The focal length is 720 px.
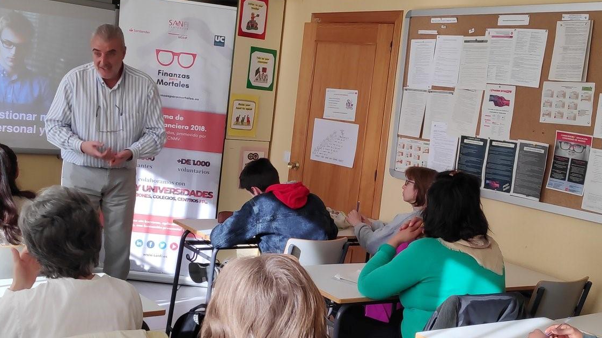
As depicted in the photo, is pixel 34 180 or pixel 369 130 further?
pixel 34 180

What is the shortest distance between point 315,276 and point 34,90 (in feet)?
13.0

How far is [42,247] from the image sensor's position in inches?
85.6

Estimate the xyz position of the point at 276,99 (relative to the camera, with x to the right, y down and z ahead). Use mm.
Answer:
(-217, -620, 6392)

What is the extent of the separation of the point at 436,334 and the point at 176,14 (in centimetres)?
383

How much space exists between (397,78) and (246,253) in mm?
1686

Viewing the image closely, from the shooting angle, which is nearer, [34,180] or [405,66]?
[405,66]

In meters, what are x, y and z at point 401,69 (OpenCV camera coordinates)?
(0.71, -0.71, 5.05)

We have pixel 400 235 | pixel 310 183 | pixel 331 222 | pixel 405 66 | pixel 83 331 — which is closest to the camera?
pixel 83 331

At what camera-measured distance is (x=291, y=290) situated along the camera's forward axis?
4.37 feet

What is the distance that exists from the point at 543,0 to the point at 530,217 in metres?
1.28

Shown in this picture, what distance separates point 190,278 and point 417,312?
3014mm

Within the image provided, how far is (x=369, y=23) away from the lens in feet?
17.6

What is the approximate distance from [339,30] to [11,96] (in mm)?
2891

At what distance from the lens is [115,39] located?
13.9 ft

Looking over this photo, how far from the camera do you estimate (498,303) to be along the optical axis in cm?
270

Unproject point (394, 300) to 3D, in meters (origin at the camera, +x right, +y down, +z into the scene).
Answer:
(0.41, 0.58, 3.16)

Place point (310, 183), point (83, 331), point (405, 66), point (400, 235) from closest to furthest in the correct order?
point (83, 331), point (400, 235), point (405, 66), point (310, 183)

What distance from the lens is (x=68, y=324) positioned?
2043mm

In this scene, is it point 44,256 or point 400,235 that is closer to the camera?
point 44,256

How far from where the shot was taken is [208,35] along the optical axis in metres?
5.70

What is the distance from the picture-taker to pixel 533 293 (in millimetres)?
3448

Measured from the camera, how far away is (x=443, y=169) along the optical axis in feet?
15.4
